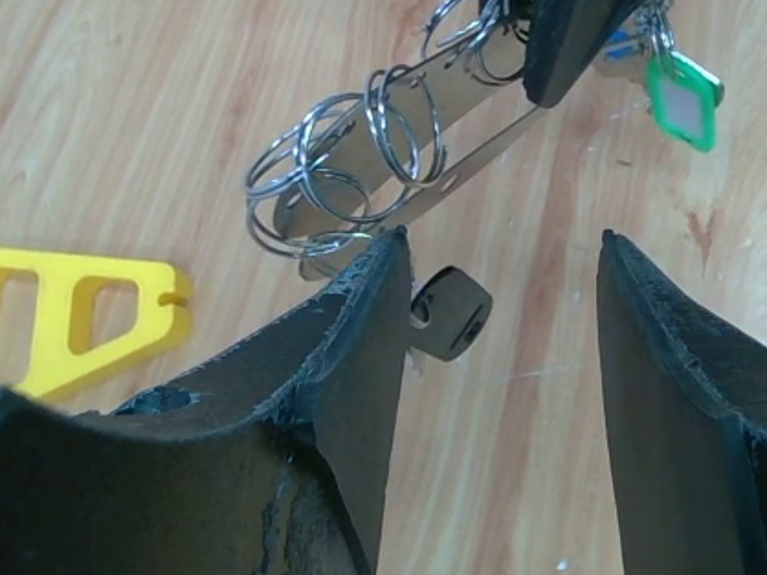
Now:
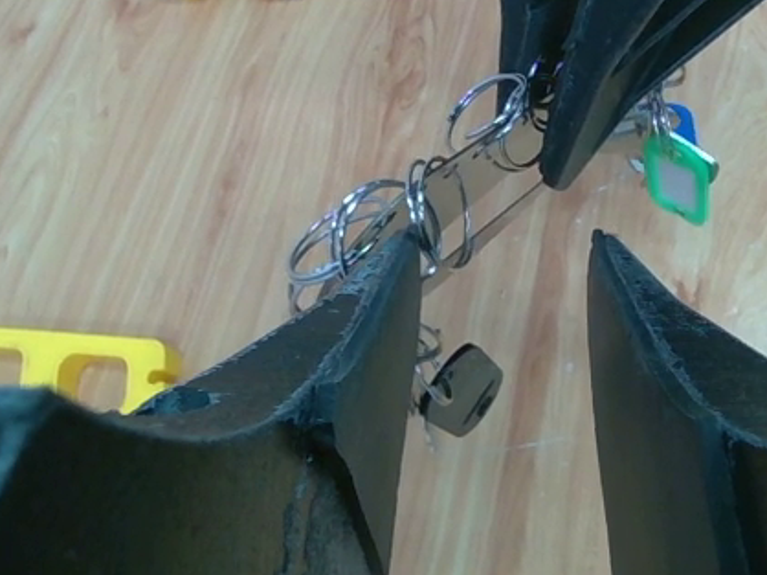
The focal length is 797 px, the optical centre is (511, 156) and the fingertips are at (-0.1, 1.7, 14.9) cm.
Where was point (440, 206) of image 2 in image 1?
[409, 118]
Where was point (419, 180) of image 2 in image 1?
[379, 89]
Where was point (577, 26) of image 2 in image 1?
out of view
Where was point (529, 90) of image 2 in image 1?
out of view
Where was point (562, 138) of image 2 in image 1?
[544, 50]
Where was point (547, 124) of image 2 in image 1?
[529, 34]
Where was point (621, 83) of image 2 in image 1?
out of view
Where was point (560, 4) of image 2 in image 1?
out of view
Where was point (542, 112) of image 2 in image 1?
[524, 23]
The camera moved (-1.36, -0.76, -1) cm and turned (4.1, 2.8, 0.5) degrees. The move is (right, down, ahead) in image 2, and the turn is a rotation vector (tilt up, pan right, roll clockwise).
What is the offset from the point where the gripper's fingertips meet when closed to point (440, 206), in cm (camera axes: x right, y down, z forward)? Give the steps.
Match in image 1: (409, 118)
Lens distortion: small
Corrected for the turn = (409, 118) rotated by (-4.1, -2.8, -0.5) degrees = (369, 176)
Shift in x = 369 − 440 = -71 px
Pixels from centre = 369 − 511 = -142 px
Depth = (focal length × move right − pixels from centre × move ahead) ÷ shift = (797 × (-1.36) − (-142) × (-1)) ÷ (-71) = (-1083.92 − 142) ÷ (-71) = -1225.92 ÷ (-71) = 17.3 cm
Right of the camera = (x − centre x) × depth ÷ focal length = (440 − 511) × 17.3 ÷ 797 = -1.5 cm
Down from the camera = (y − centre y) × depth ÷ focal length = (206 − 156) × 17.3 ÷ 797 = 1.1 cm
Offset = (right, down, depth) − fingertips = (-1.5, 1.1, 17.3) − (-0.1, 1.7, 14.9) = (-1.4, -0.6, 2.4) cm
Would closing now pinch that exact spot? no
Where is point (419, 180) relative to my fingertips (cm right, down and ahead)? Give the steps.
Match in image 1: (379, 89)
Lens distortion: small
Corrected for the turn = (379, 89) rotated by (-4.1, -2.8, -0.5) degrees = (339, 147)
Shift in x = 339 − 419 = -80 px
Pixels from centre = 339 − 511 = -172 px
Depth = (focal length × move right − pixels from centre × move ahead) ÷ shift = (797 × (-1.36) − (-172) × (-1)) ÷ (-80) = (-1083.92 − 172) ÷ (-80) = -1255.92 ÷ (-80) = 15.7 cm
Right of the camera = (x − centre x) × depth ÷ focal length = (419 − 511) × 15.7 ÷ 797 = -1.8 cm
Down from the camera = (y − centre y) × depth ÷ focal length = (180 − 156) × 15.7 ÷ 797 = 0.5 cm
Offset = (right, down, depth) − fingertips = (-1.8, 0.5, 15.7) − (-0.1, 1.7, 14.9) = (-1.7, -1.2, 0.8) cm
Would closing now pinch that exact spot? maybe
